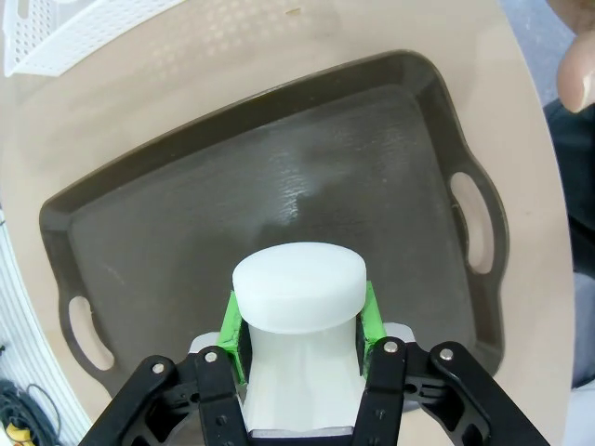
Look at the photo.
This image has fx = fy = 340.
Ranking the spot at pixel (363,403) and the spot at pixel (358,102) by depth, the farther comes out as the spot at pixel (358,102).
The depth of the spot at pixel (237,355) is 10.9 centimetres.
The z-distance from the camera to the spot at pixel (342,381) is 11.0 centimetres.
The real-world distance between the spot at pixel (358,102) and the spot at pixel (411,116) is approximately 4.3 centimetres.
The range from the camera to the spot at pixel (411,116) is 24.4 centimetres.
The distance from the spot at pixel (140,373) to the spot at pixel (342,381) is 6.9 centimetres.
Of the two, the spot at pixel (94,131) and the spot at pixel (140,373), the farther is the spot at pixel (94,131).
The segment joining the spot at pixel (363,403) and the spot at pixel (237,355) has a length of 4.8 centimetres.
